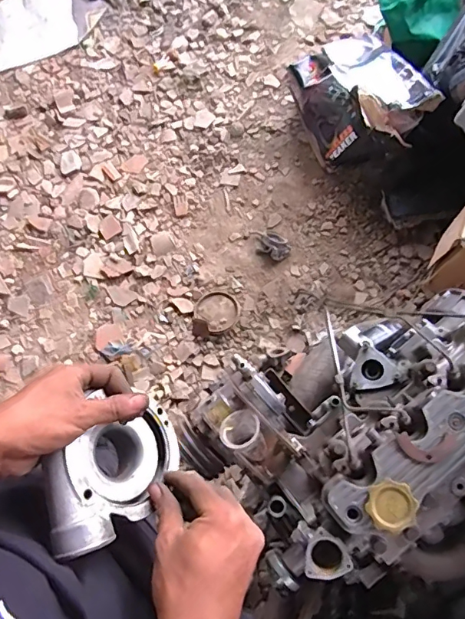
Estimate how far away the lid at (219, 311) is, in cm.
148.7
